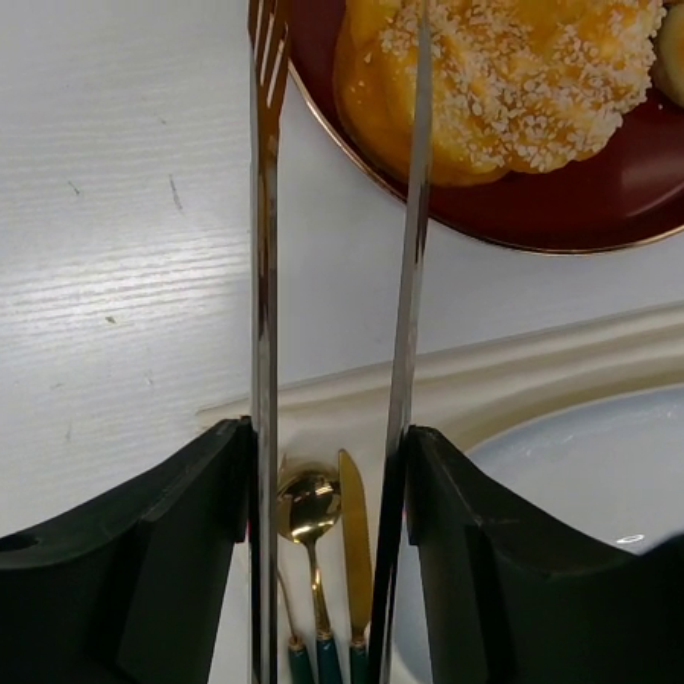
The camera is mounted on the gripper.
**Suppose another picture is butted against this photo's left edge. Is the round dark-red plate at (675, 166) nearer that shared border than the opposite edge?
1. no 2. yes**
1

**Suppose the image were accidentally flipped top-to-bottom. On which side of centre would the round dark-red plate at (675, 166) then be, left or right?
1. right 2. left**
1

